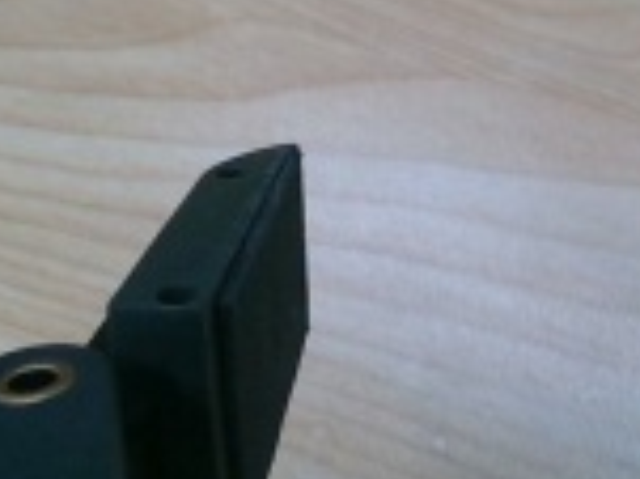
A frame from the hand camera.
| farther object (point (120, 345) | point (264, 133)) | point (264, 133) |
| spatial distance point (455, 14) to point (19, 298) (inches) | 4.3 |
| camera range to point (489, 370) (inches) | 6.2 |
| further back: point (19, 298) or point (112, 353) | point (19, 298) |
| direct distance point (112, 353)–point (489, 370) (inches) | 3.7 |
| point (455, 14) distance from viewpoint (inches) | 8.0 |
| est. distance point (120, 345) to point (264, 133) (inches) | 4.9 |
